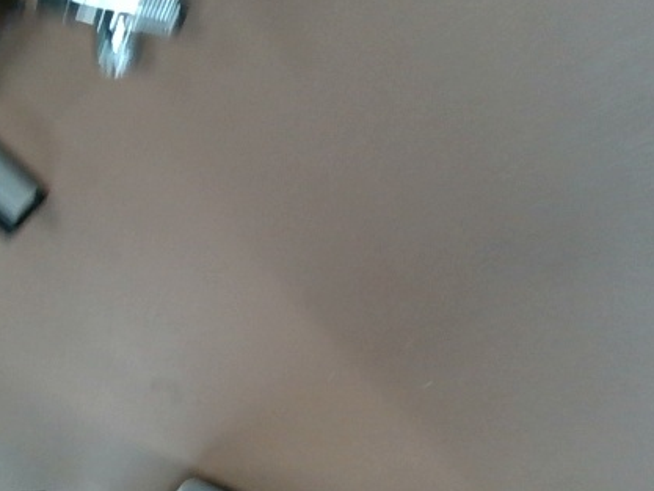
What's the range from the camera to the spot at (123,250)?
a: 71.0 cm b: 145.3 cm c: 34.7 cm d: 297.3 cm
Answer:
c
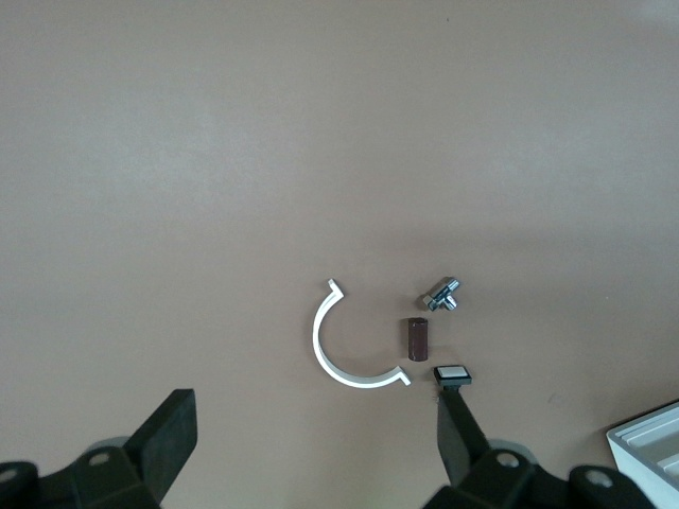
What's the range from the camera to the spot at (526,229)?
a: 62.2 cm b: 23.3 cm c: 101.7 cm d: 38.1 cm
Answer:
a
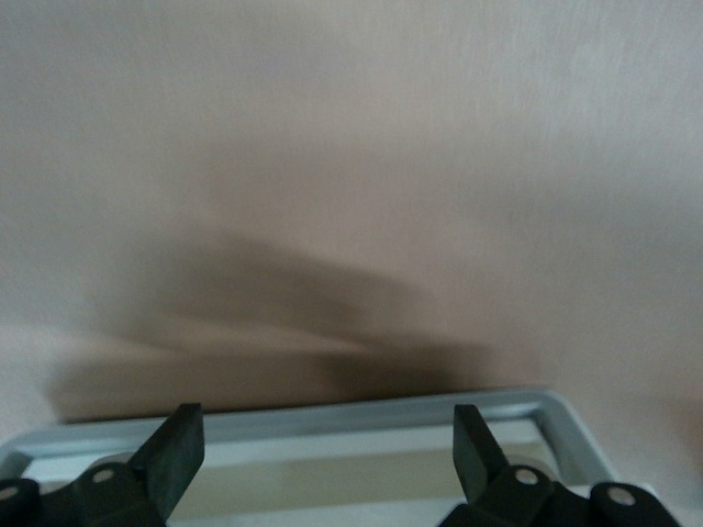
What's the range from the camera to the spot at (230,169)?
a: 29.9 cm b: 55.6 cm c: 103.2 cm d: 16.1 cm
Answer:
d
